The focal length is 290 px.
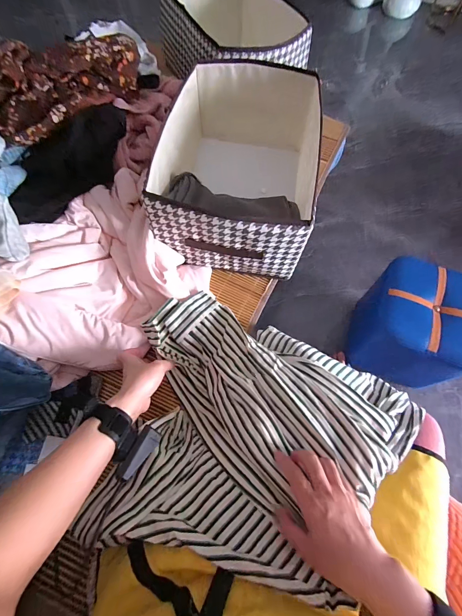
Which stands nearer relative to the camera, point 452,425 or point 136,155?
point 136,155

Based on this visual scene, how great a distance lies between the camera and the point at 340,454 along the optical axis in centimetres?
39.8

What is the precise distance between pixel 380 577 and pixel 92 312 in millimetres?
529

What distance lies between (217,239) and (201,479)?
1.246ft

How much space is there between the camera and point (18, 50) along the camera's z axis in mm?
552

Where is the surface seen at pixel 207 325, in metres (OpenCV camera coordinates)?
(-0.042, 0.033, 0.528)

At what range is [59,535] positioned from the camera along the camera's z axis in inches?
11.50

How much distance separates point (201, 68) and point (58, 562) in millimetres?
957

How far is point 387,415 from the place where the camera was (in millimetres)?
448

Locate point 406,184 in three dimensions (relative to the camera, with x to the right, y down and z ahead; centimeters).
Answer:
(84.4, -59.6, 139.6)

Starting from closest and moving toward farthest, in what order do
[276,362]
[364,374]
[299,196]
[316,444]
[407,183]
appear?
[316,444], [276,362], [364,374], [299,196], [407,183]

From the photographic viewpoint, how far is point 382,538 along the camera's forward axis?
1.293 ft

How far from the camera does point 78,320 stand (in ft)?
1.649

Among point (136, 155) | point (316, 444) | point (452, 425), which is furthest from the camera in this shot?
point (452, 425)

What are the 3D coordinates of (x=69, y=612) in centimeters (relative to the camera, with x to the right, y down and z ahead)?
(-23.3, 43.9, 41.6)

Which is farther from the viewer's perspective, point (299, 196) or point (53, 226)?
point (299, 196)

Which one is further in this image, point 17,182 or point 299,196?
point 299,196

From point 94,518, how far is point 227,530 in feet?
0.592

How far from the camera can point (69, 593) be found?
42.5 cm

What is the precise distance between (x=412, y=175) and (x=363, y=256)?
57.7 cm

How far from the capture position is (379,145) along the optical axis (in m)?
1.567

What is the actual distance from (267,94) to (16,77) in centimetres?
50.4

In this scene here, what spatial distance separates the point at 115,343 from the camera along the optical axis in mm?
520
